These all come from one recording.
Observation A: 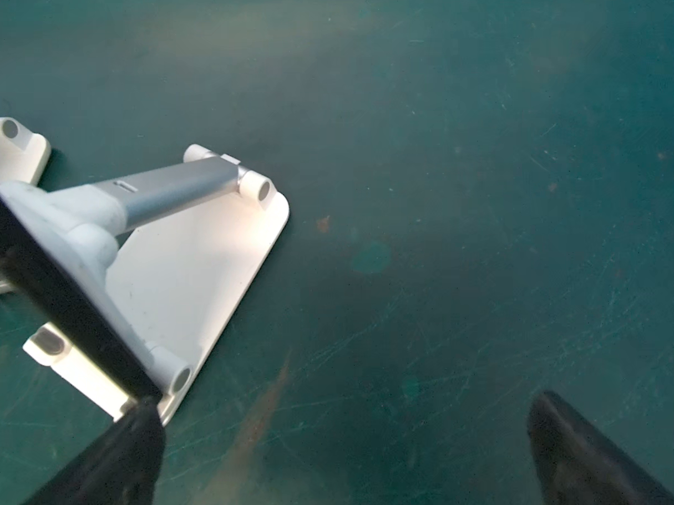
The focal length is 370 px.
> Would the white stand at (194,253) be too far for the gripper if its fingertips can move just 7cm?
Yes
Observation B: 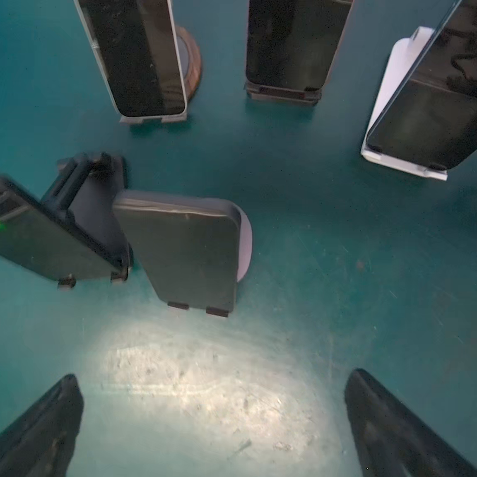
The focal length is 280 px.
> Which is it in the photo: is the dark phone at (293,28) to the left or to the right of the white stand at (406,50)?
Left
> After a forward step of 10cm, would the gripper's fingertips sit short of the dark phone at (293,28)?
Yes
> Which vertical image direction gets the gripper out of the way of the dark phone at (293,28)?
Down
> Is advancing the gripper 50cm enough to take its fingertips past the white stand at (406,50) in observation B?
Yes
